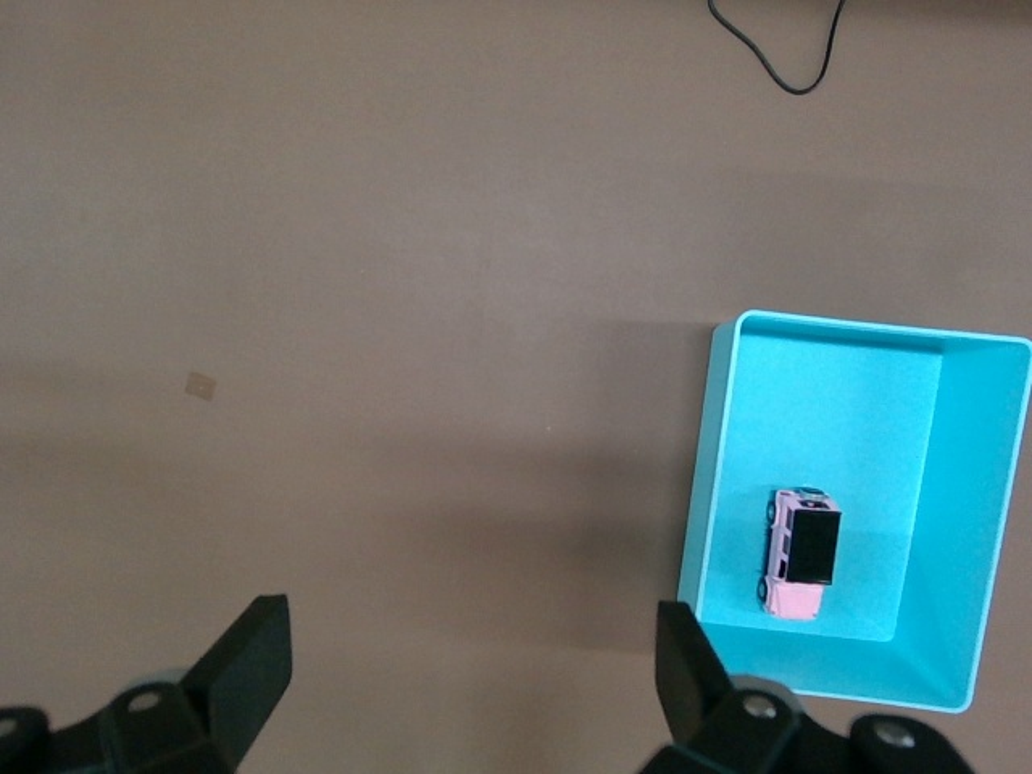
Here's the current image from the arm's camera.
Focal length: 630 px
Is a leftward sweep from the image centre the one that risks meeting the pink jeep toy? Answer in JSON.
=> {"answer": "no"}
If the robot kept only the right half of the image, would the pink jeep toy still be visible? Answer in JSON.
=> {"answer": "yes"}
